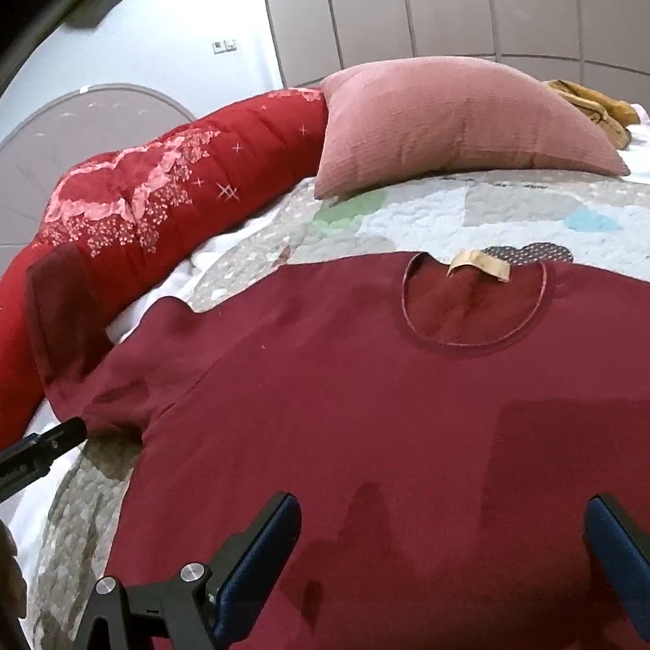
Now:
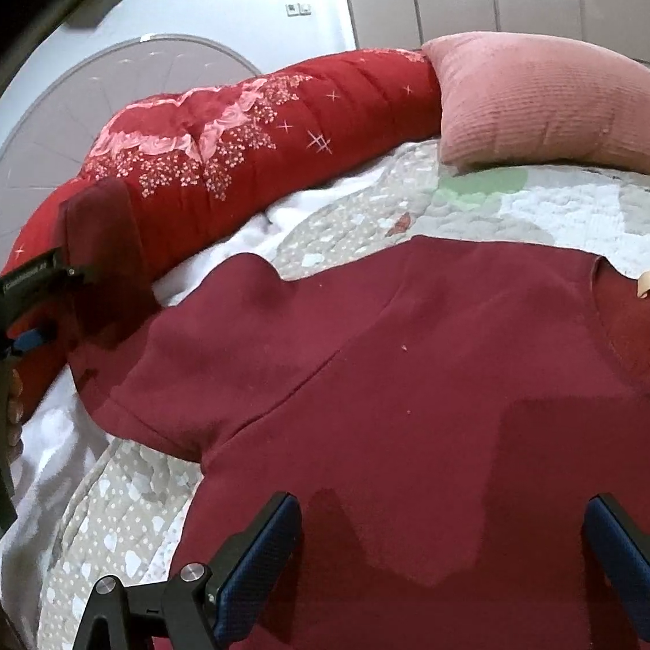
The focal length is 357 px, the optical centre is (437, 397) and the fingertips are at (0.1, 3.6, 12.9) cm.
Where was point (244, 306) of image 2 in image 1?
[166, 334]
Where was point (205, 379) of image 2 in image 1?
[142, 386]
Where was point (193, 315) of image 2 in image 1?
[133, 346]
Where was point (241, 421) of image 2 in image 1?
[163, 408]
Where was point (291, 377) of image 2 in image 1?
[194, 375]
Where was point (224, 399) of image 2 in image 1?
[154, 397]
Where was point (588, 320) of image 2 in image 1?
[393, 303]
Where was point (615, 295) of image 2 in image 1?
[429, 280]
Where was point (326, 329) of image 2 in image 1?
[219, 342]
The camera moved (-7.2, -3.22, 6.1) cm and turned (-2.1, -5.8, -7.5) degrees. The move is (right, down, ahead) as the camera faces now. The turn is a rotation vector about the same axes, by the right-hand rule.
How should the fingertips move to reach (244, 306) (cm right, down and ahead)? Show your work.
Same point in image 1: (166, 334)
Lens distortion: too large to triangulate
Depth ~ 16.5 cm
Right of the camera ~ -10.2 cm
Down from the camera ~ -4.9 cm
Offset = (right, down, depth) - fingertips = (-10.2, -4.9, 16.5) - (0.1, 3.6, 12.9) = (-10.3, -8.5, 3.6) cm
Between the fingers? no
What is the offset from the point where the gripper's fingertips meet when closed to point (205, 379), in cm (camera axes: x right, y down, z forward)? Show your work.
Same point in image 1: (142, 386)
Lens distortion: too large to triangulate
Depth ~ 14.9 cm
Right of the camera ~ -11.4 cm
Down from the camera ~ -0.9 cm
Offset = (right, down, depth) - fingertips = (-11.4, -0.9, 14.9) - (0.1, 3.6, 12.9) = (-11.5, -4.5, 2.0) cm
Between the fingers? no
